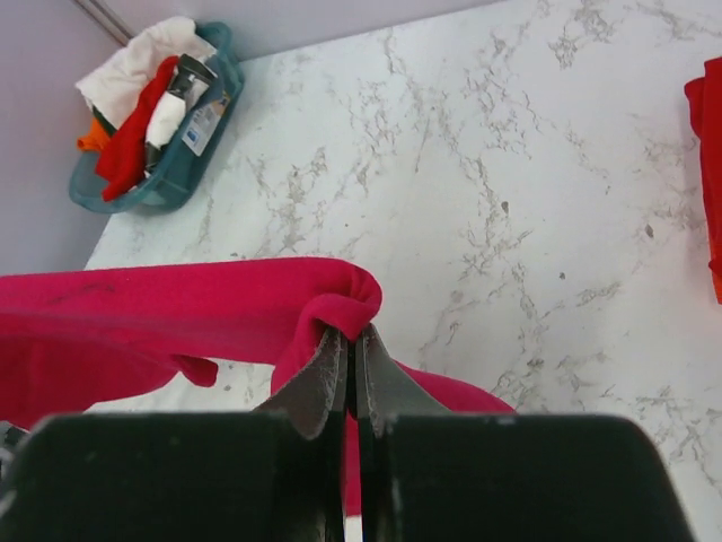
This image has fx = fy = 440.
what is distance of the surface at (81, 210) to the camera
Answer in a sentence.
The camera sees the surface at (81, 210) at a depth of 31.6 in.
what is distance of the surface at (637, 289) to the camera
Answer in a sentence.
The camera sees the surface at (637, 289) at a depth of 14.3 in.
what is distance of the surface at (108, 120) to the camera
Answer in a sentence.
The camera sees the surface at (108, 120) at a depth of 30.2 in.
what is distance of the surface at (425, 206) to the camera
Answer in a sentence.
The camera sees the surface at (425, 206) at a depth of 19.5 in.
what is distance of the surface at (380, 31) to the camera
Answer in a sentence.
The camera sees the surface at (380, 31) at a depth of 26.4 in.
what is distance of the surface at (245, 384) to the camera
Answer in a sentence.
The camera sees the surface at (245, 384) at a depth of 19.8 in.
